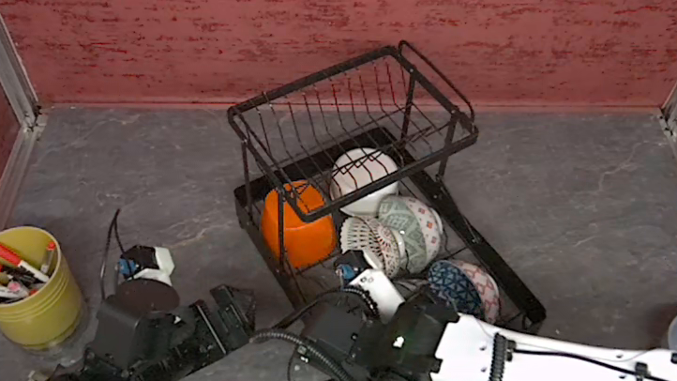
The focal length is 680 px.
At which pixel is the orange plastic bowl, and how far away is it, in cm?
(297, 227), 95.1 cm
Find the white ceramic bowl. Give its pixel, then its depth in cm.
(365, 176), 81.3 cm
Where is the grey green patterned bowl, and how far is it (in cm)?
(419, 229), 93.5 cm
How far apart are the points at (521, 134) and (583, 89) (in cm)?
15.5
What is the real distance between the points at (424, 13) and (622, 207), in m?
0.45
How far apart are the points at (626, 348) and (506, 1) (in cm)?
72.3
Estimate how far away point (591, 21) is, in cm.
112.5
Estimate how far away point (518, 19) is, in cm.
111.9
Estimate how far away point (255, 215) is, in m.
1.01
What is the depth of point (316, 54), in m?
1.17
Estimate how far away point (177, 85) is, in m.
1.23
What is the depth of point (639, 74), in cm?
121.9
